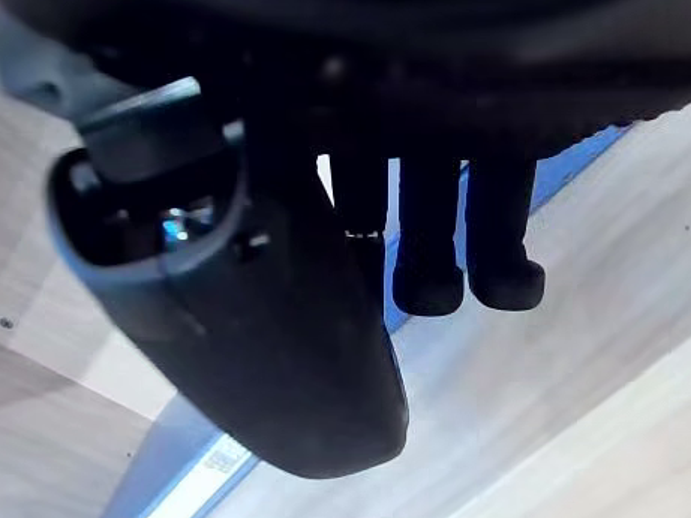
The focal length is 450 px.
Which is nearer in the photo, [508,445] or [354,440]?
[354,440]

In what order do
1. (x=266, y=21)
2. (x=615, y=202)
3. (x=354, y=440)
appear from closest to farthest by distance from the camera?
(x=266, y=21) < (x=354, y=440) < (x=615, y=202)

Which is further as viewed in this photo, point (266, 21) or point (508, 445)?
point (508, 445)

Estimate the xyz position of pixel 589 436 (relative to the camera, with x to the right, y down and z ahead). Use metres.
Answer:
(0.071, 0.051, 0.126)

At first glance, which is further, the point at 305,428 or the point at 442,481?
the point at 442,481

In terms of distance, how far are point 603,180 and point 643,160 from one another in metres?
0.015

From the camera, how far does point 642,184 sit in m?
0.144

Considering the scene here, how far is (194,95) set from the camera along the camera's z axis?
54mm

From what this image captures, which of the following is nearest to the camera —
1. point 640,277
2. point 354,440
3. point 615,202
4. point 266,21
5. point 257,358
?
point 266,21

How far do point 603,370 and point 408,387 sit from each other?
0.285 ft

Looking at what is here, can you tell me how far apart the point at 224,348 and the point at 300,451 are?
0.037m

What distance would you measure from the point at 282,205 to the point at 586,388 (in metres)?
0.112

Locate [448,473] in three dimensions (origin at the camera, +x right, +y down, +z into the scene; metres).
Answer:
(0.036, 0.074, 0.155)

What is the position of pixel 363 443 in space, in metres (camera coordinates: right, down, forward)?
(0.004, 0.037, 0.092)

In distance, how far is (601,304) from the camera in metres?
0.136

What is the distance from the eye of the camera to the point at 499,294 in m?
0.117

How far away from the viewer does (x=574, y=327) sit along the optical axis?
0.140 metres

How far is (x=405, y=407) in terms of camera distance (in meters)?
0.100

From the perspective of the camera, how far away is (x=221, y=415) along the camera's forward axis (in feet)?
0.264

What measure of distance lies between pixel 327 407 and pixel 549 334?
0.319 ft

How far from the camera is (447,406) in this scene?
0.559 feet

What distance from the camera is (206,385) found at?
7.3 centimetres

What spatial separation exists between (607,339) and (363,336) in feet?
0.299
